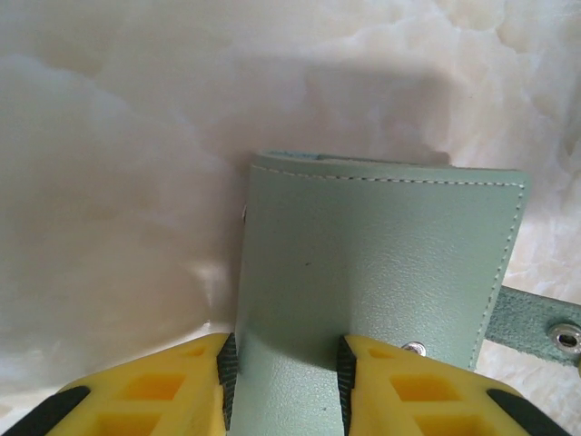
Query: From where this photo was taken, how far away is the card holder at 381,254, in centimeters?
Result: I'd say 8.5 centimeters.
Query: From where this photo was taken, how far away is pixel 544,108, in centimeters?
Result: I'd say 14.2 centimeters.
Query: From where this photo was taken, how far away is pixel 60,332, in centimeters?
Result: I'd say 8.2 centimeters.
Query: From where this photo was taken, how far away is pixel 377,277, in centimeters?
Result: I'd say 8.7 centimeters.
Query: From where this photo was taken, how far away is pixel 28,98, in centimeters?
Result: I'd say 6.5 centimeters.
